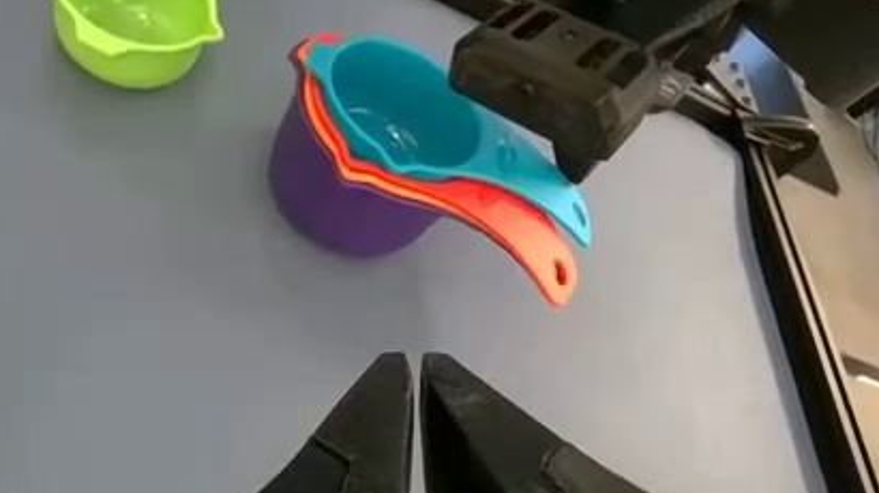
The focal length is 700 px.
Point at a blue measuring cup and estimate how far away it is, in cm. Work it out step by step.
Position in the image: (416, 129)
Endpoints: (311, 71), (571, 183)
Size in the image = √((571 − 311)² + (183 − 71)²) = 283 px
True size ≈ 11.6 cm
Depth = focal length × true size / size in the image = 700 × 11.6 / 283 = 28.7 cm
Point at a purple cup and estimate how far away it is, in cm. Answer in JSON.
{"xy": [359, 221], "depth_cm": 28.4}
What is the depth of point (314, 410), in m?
0.262
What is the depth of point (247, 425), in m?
0.248
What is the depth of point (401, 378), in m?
0.096
